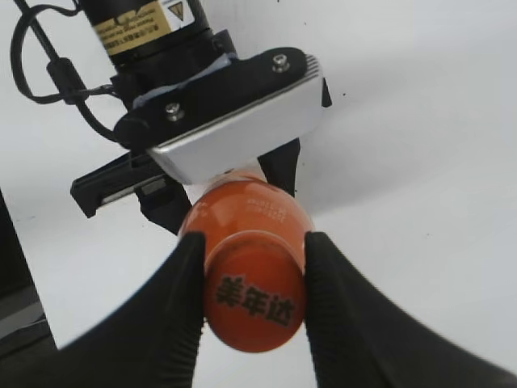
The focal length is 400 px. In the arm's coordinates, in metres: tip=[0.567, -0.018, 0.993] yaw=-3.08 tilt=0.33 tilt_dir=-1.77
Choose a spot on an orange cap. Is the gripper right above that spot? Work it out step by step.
Orange cap: at (256, 301)
Where the gripper would land: (256, 262)
Offset right in the image ~ -0.001 m
Offset up in the image ~ -0.011 m
Image right, in the arm's axes = (cos(yaw), sin(yaw)) = (cos(-3.08), sin(-3.08)) = (-0.998, -0.062)
Image up, in the arm's axes = (-sin(yaw), cos(yaw)) = (0.062, -0.998)
Move = offset right * image right + offset up * image up = -0.001 * (-0.998, -0.062) + (-0.011) * (0.062, -0.998) = (0.000, 0.011) m
Target = tip + move = (0.567, -0.018) + (0.000, 0.011) = (0.567, -0.007) m
Distance to move = sqrt(0.000**2 + 0.011**2) = 0.011 m
Lined up (within 0.02 m)? 0.011 < 0.02, so yes
